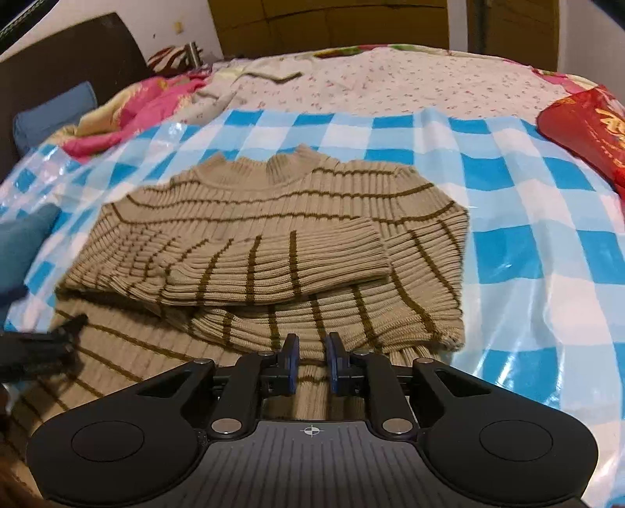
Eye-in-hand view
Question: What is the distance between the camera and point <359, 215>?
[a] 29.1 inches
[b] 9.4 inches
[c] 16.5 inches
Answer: [b]

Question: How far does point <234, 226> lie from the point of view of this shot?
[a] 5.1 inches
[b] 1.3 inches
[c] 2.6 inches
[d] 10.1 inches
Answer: [d]

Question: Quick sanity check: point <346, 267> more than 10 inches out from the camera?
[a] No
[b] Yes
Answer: [a]

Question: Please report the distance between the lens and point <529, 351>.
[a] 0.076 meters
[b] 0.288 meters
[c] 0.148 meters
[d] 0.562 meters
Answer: [c]

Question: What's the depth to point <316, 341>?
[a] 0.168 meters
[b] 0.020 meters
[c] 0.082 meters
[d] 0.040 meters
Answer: [a]

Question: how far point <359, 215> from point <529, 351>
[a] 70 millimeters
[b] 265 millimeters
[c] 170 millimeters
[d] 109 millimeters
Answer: [c]

